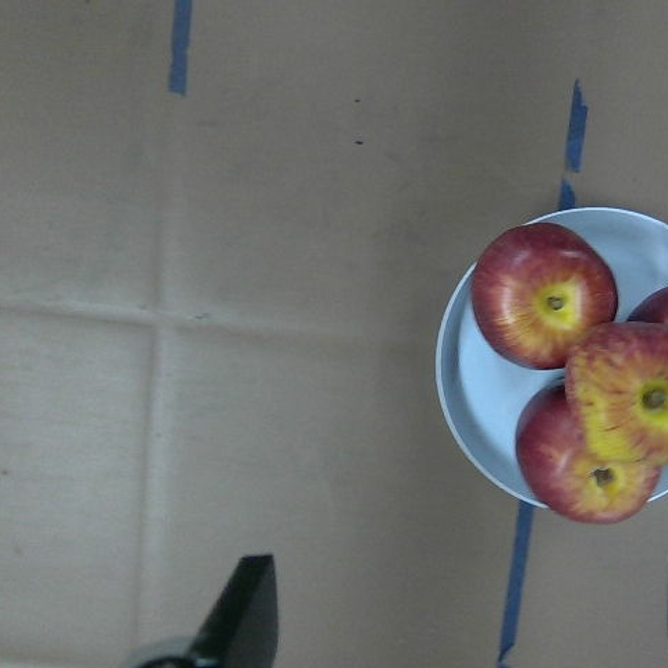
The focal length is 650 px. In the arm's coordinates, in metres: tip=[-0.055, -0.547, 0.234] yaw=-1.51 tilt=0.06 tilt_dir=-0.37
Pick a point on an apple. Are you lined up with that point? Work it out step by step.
Apple: at (544, 285)
Going straight down, the gripper lands at: (435, 409)
Gap right in the picture ~ 0.054 m
Gap up in the picture ~ 0.074 m
Picture right, in the arm's axes = (cos(yaw), sin(yaw)) = (cos(-1.51), sin(-1.51)) = (0.061, -0.998)
Picture up, in the arm's axes = (-sin(yaw), cos(yaw)) = (0.998, 0.061)
Move = gap right * picture right + gap up * picture up = 0.054 * (0.061, -0.998) + 0.074 * (0.998, 0.061) = (0.077, -0.049) m
New position = tip + move = (-0.055, -0.547) + (0.077, -0.049) = (0.022, -0.596) m
Length of the move = sqrt(0.077**2 + (-0.049)**2) = 0.091 m
Lined up (within 0.02 m)? 0.091 >= 0.02, so no
